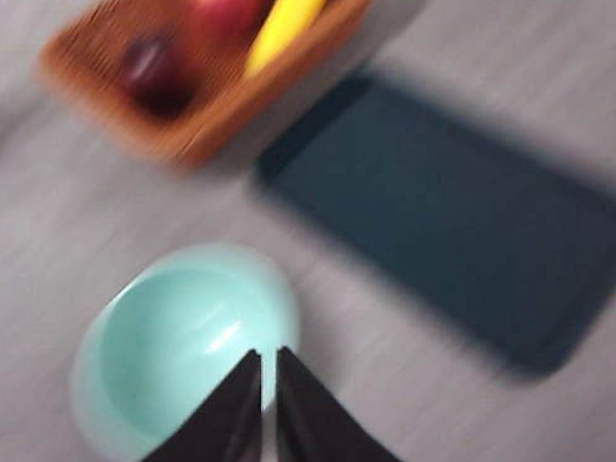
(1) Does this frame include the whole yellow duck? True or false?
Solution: False.
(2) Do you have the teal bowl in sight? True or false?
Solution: True.
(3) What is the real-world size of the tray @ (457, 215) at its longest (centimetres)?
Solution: 27.2
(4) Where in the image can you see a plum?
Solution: (153, 64)
